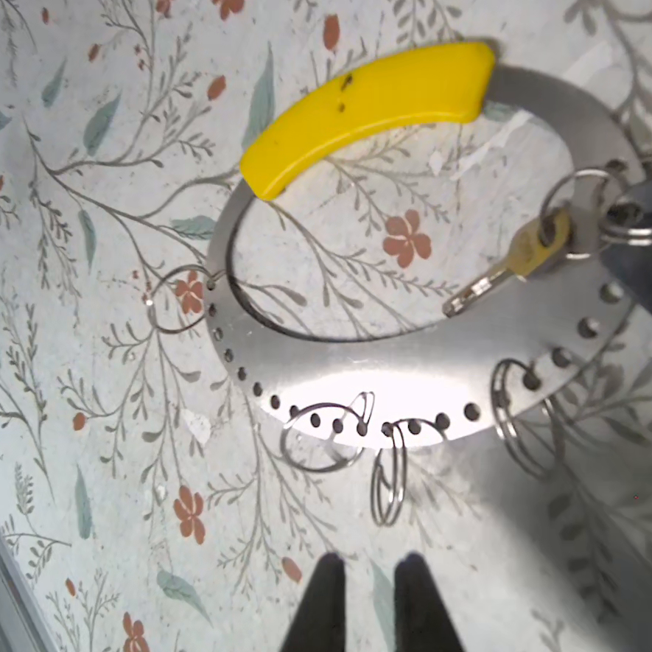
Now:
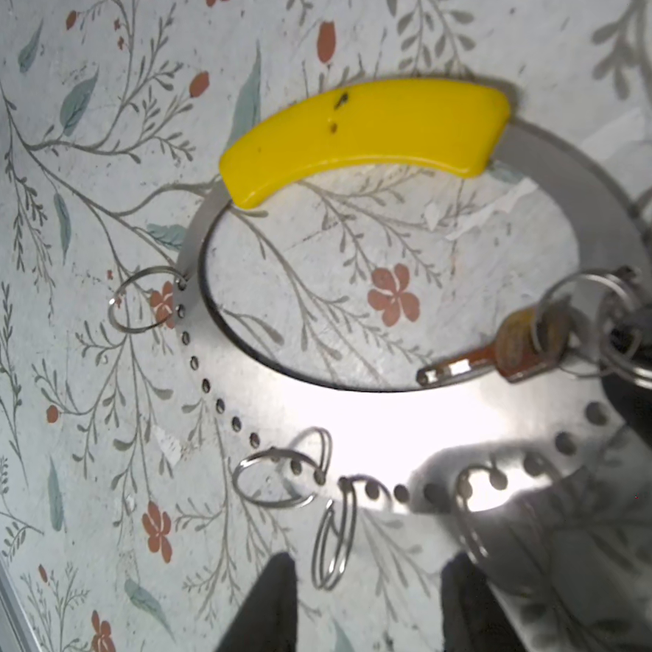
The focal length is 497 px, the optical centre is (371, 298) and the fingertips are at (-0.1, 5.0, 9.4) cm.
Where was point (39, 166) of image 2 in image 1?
[63, 188]
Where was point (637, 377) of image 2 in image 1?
[635, 238]
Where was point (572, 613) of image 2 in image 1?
[595, 496]
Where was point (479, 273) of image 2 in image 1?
[482, 204]
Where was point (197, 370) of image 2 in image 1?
[220, 343]
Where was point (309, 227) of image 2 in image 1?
[324, 193]
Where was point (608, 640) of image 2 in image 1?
[630, 514]
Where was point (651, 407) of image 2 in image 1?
[650, 273]
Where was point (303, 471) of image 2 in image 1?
[345, 426]
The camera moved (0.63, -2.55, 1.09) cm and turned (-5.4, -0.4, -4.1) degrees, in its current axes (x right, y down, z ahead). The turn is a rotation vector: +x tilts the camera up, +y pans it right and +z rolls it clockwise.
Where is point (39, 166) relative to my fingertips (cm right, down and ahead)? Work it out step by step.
Same point in image 1: (63, 188)
Lens distortion: small
With the camera's turn undone = (63, 188) rotated by (5.4, 0.4, 4.1) degrees = (70, 116)
Shift in y = 116 − 166 = -50 px
Pixels from centre = 116 − 298 = -182 px
Depth = (focal length × move down − pixels from centre × move ahead) / shift = (497 × (-2.55) − (-182) × 1.09) / (-50) = (-1267.35 − (-198.38)) / (-50) = -1068.97 / (-50) = 21.4 cm
Right of the camera ≈ -14.3 cm
Down from the camera ≈ -5.3 cm
From the fingertips = (right, down, depth) − fingertips = (-14.3, -5.3, 21.4) − (-0.1, 5.0, 9.4) = (-14.2, -10.3, 12.0) cm
Would closing now pinch that exact spot? no
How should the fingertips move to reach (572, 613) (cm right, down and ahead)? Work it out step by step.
Same point in image 1: (595, 496)
Lens distortion: small
With the camera's turn undone = (595, 496) rotated by (5.4, 0.4, 4.1) degrees = (579, 459)
Shift in y = 459 − 613 = -154 px
Pixels from centre = 459 − 298 = 161 px
Depth = (focal length × move down − pixels from centre × move ahead) / shift = (497 × (-2.55) − 161 × 1.09) / (-154) = (-1267.35 − 175.49) / (-154) = -1442.84 / (-154) = 9.4 cm
Right of the camera ≈ 3.8 cm
Down from the camera ≈ 5.6 cm
From the fingertips = (right, down, depth) − fingertips = (3.8, 5.6, 9.4) − (-0.1, 5.0, 9.4) = (3.9, 0.6, 0.0) cm
Would closing now pinch that exact spot? maybe
